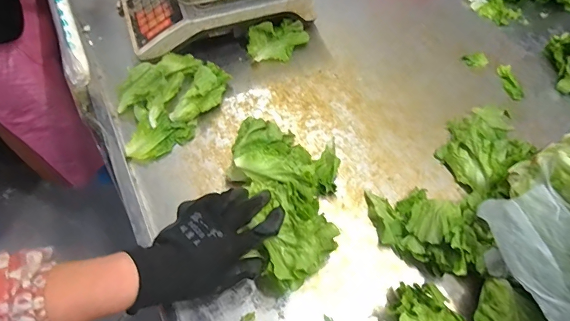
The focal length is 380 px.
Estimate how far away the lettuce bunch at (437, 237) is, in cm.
48.9
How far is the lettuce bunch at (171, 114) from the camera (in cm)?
58.9
